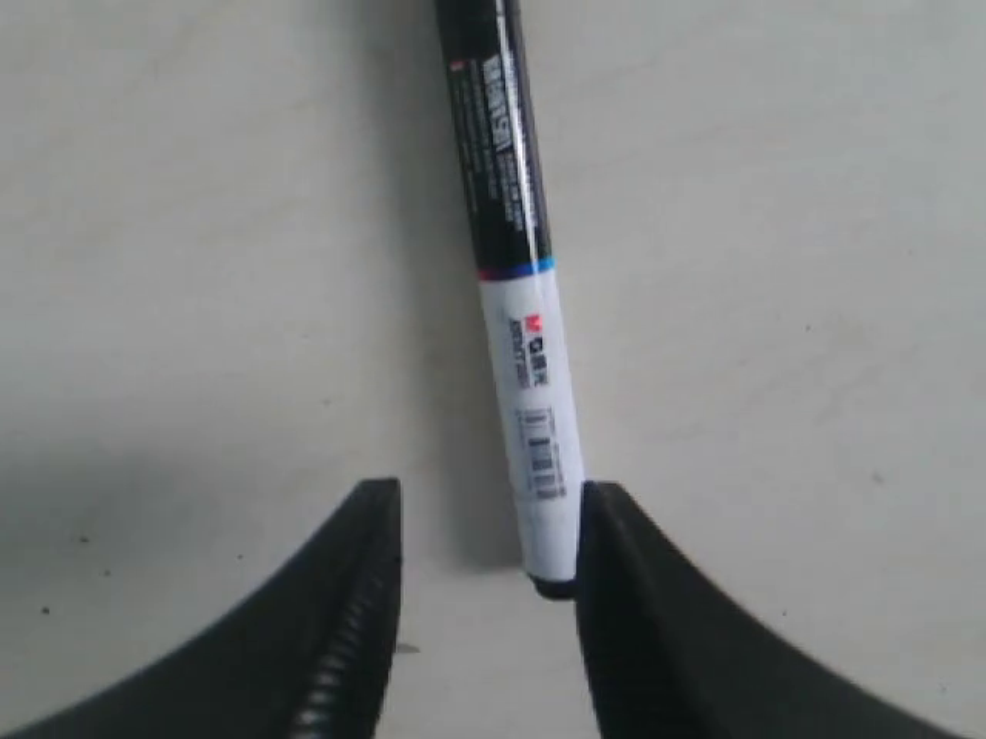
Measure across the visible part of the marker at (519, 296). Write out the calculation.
Actual size ≈ 1.5 cm
Opposite edges: (481, 302), (557, 291)
Apparent size = √((557 − 481)² + (302 − 291)²) = 77 px
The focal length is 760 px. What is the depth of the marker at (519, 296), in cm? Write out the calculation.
Depth = focal length × actual size / apparent size = 760 × 1.5 / 77 = 14.8 cm
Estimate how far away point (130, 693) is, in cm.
6.3
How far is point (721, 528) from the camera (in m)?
0.17
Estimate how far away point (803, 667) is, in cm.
7.1
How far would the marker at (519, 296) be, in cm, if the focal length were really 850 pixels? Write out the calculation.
Depth = focal length × actual size / apparent size = 850 × 1.5 / 77 = 16.6 cm
